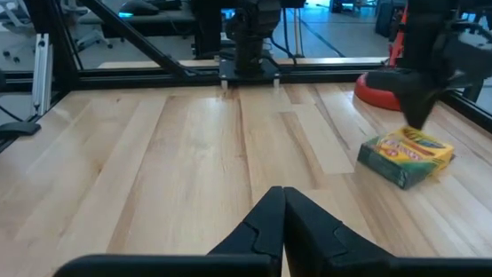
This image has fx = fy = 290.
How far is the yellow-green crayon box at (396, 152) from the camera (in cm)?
34.5
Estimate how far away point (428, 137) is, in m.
0.381
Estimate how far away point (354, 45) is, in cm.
356.3
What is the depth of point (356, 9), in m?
4.835
